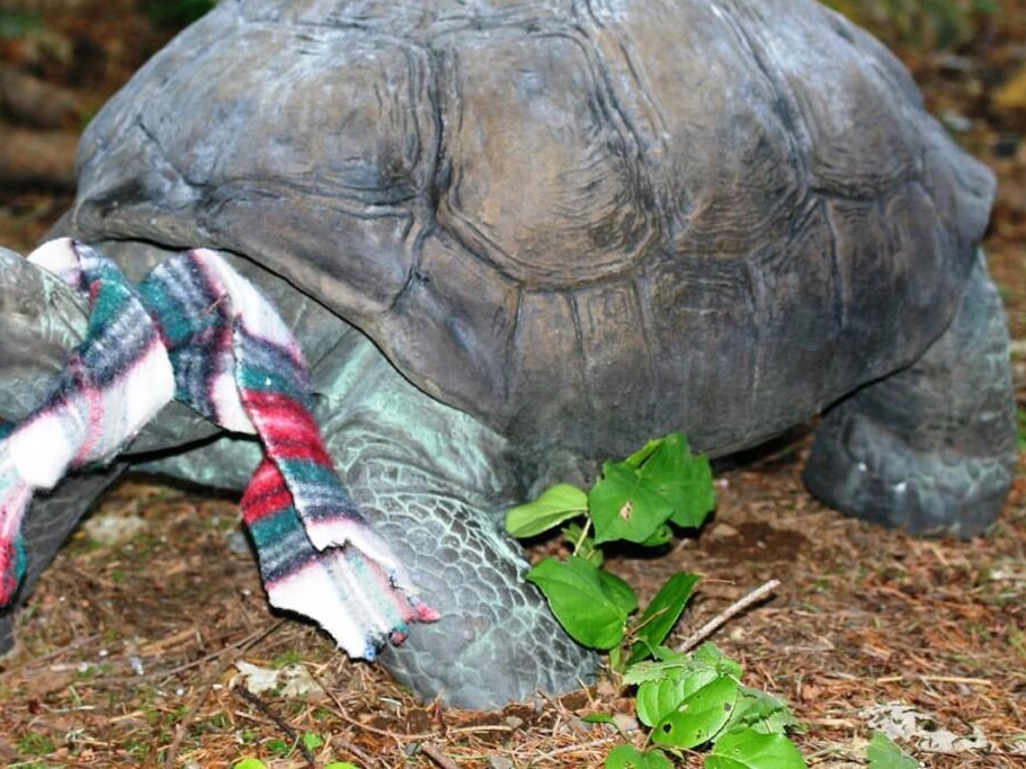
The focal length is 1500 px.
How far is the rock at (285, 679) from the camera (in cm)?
340.0
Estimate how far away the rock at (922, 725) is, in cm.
325.8
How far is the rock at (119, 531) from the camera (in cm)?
421.5
